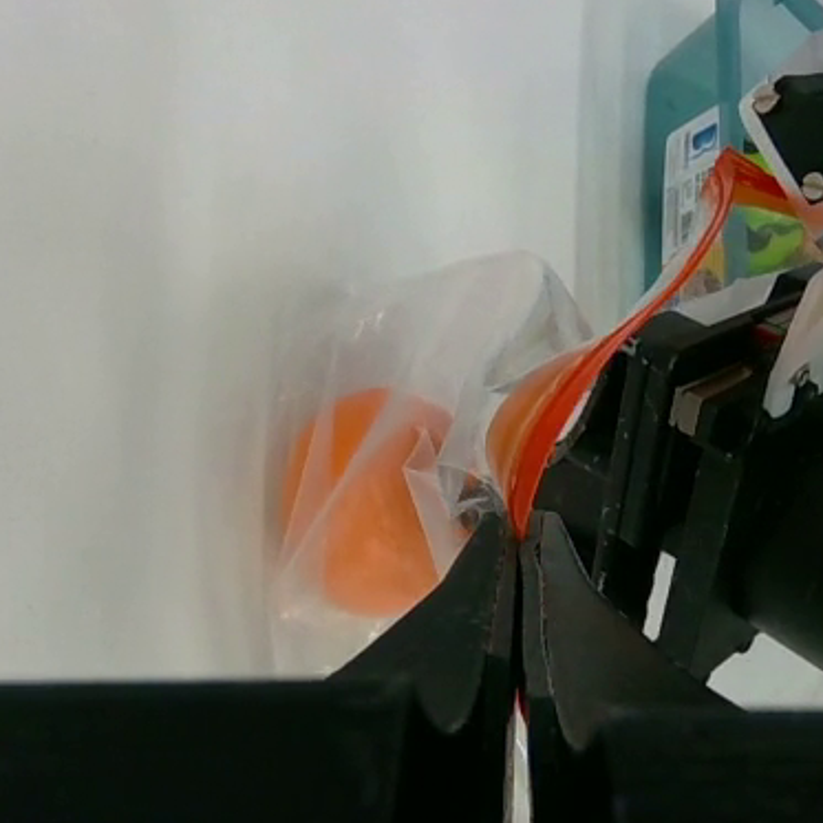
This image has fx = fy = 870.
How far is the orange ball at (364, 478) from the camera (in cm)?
35.2
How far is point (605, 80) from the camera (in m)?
0.525
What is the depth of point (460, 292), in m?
0.409
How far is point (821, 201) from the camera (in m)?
0.169
